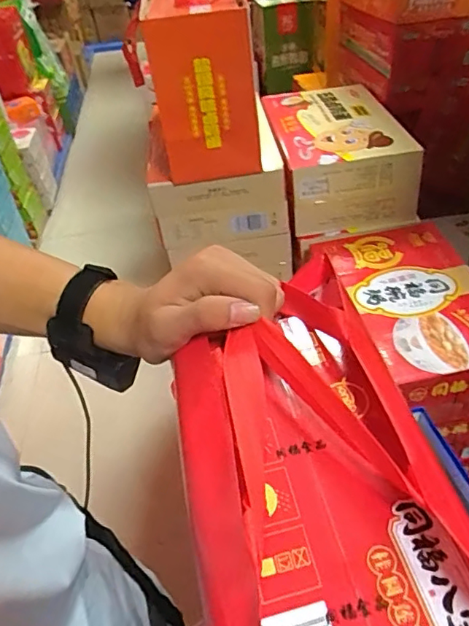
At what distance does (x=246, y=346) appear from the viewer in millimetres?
317

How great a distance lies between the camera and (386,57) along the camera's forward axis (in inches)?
42.98

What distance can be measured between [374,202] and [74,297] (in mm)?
750

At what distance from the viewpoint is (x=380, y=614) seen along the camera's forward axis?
0.737 ft

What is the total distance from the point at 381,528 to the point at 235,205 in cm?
77.5

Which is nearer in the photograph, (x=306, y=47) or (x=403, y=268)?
(x=403, y=268)

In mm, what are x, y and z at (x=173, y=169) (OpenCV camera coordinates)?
(-107, -253, 891)

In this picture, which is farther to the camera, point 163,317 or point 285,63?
point 285,63

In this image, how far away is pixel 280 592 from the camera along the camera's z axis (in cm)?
23.5

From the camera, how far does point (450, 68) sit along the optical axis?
1.08 meters

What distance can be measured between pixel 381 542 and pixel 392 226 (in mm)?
866

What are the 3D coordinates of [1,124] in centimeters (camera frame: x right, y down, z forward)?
(-114.8, -93.4, 252.2)

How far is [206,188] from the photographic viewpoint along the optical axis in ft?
3.02

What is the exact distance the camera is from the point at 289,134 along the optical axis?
1041 millimetres

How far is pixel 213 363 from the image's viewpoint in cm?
31.0

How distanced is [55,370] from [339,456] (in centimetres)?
175.2

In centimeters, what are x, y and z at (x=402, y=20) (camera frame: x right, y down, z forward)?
(35.5, -61.7, 102.2)

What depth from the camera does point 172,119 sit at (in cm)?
83.8

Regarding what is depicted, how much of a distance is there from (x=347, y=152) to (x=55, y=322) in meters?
0.73

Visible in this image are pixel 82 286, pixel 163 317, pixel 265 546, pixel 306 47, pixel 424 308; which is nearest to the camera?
pixel 265 546

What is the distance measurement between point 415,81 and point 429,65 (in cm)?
4.6

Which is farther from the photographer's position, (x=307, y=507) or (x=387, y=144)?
(x=387, y=144)

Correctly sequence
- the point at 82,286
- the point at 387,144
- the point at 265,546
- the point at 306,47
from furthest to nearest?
1. the point at 306,47
2. the point at 387,144
3. the point at 82,286
4. the point at 265,546
